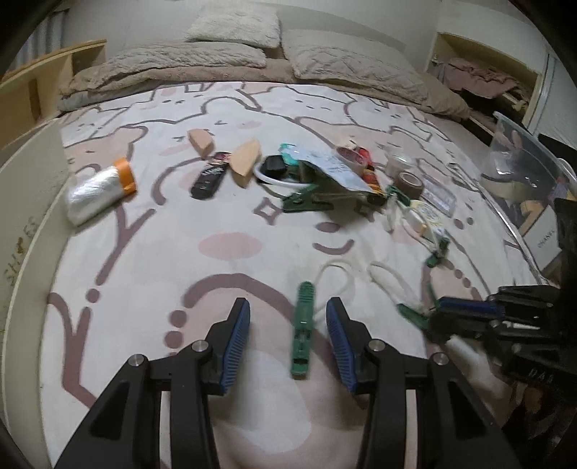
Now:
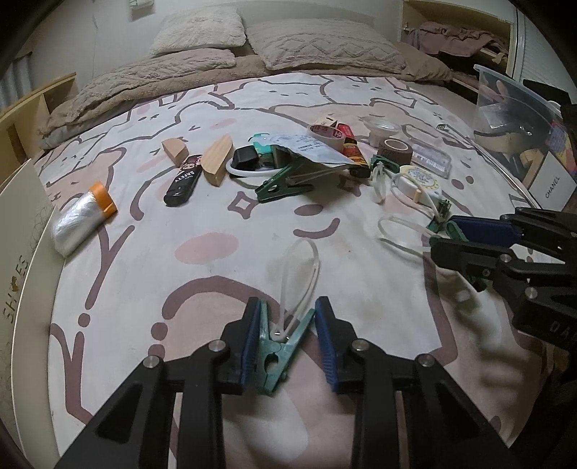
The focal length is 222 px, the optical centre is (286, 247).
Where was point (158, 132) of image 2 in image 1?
[182, 119]
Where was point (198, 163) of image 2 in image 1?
[226, 161]
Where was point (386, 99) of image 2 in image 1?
[404, 129]
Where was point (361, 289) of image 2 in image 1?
[366, 305]
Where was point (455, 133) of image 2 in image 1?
[464, 174]
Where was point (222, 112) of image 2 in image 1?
[249, 112]
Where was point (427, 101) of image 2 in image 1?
[442, 137]
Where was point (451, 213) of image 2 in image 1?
[449, 250]
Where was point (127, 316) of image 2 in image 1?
[142, 299]
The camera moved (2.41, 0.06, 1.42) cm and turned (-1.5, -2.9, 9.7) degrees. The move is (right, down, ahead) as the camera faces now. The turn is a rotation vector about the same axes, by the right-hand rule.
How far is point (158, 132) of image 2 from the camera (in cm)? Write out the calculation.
Same point in image 1: (182, 119)
Lens distortion: too large to triangulate
Depth by eye: about 32.7 cm
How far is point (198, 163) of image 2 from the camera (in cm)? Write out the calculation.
Same point in image 1: (226, 161)
Lens distortion: too large to triangulate
Depth by eye: about 21.6 cm
